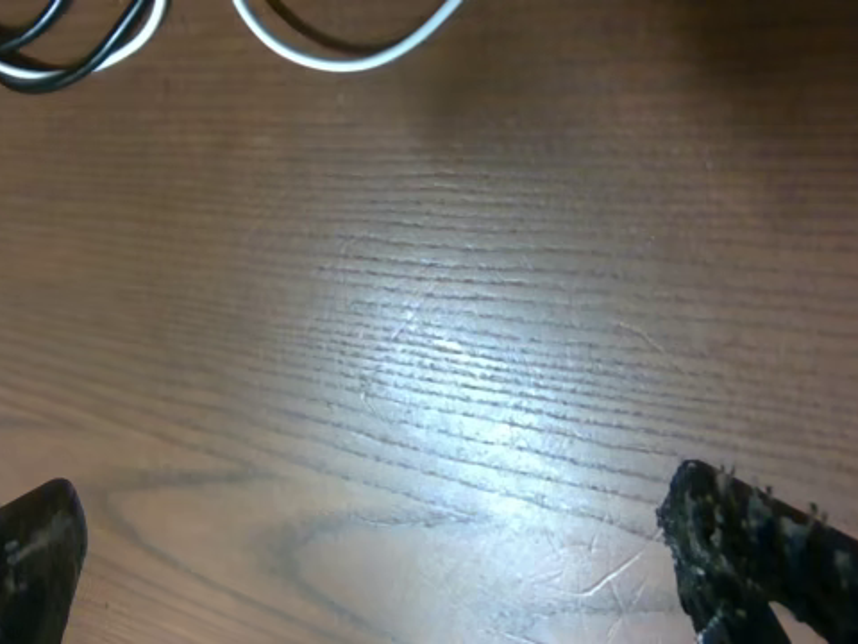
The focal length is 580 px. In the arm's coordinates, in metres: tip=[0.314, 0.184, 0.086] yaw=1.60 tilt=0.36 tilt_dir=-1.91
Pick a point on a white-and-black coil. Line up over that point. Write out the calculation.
White-and-black coil: at (33, 72)
Where the gripper would land: (464, 342)
Offset right in the image ≈ -0.155 m
Offset up in the image ≈ 0.085 m
Image right, in the arm's axes = (cos(yaw), sin(yaw)) = (cos(1.60), sin(1.60)) = (-0.029, 1.000)
Image up, in the arm's axes = (-sin(yaw), cos(yaw)) = (-1.000, -0.029)
Move = offset right × image right + offset up × image up = -0.155 × (-0.029, 1.000) + 0.085 × (-1.000, -0.029) = (-0.081, -0.157) m
Goal = tip + move = (0.314, 0.184) + (-0.081, -0.157) = (0.233, 0.027) m
Distance to move = √((-0.081)² + (-0.157)²) = 0.177 m
Lined up before moving (within 0.02 m)? 0.177 ≥ 0.02, so no
